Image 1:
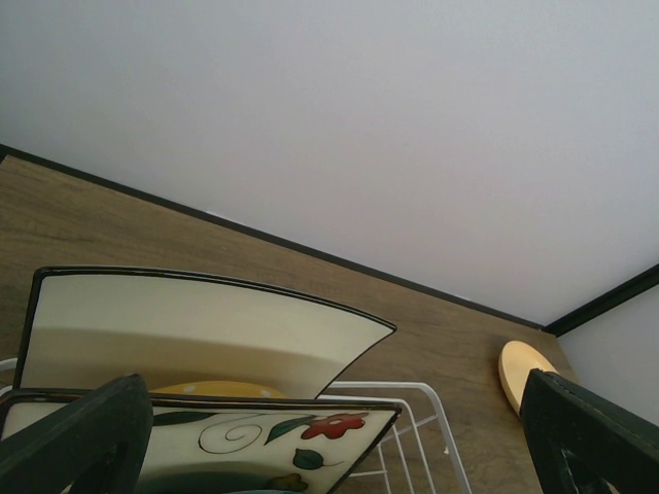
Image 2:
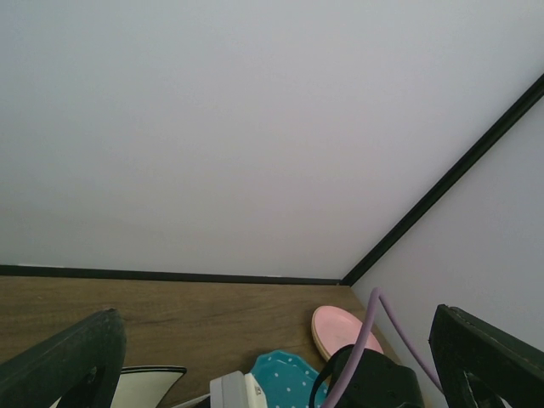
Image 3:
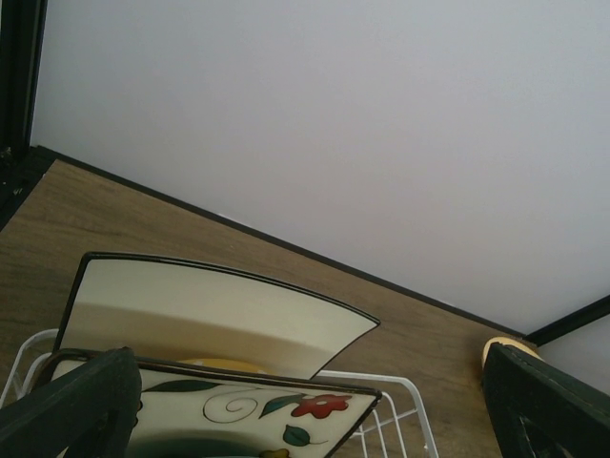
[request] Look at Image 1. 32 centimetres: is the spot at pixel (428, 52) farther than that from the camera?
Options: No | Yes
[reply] Yes
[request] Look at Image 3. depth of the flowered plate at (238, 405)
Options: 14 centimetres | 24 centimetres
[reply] 24 centimetres
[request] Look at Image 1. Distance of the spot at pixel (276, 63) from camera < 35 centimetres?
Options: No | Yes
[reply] No
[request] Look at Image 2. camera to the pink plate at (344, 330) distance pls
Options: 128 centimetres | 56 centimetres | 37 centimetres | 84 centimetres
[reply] 84 centimetres
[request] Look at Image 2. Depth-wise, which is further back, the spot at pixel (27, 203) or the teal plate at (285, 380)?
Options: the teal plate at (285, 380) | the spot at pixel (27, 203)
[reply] the teal plate at (285, 380)
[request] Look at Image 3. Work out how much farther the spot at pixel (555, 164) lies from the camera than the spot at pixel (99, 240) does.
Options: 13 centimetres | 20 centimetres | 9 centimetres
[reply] 13 centimetres
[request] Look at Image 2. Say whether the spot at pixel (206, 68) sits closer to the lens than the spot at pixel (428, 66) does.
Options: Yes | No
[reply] Yes
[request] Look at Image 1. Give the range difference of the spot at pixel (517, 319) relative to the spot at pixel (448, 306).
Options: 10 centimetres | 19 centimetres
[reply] 19 centimetres
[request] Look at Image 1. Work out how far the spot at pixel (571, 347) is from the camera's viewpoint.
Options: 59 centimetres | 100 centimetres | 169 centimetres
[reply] 100 centimetres
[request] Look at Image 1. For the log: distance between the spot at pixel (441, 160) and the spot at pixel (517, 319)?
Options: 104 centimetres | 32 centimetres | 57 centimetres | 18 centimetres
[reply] 57 centimetres
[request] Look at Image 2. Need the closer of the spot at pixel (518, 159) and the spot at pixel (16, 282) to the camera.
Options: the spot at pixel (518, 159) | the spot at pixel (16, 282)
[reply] the spot at pixel (16, 282)
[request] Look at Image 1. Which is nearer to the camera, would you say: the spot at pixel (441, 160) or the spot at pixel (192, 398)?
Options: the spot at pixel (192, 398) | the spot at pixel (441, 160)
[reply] the spot at pixel (192, 398)
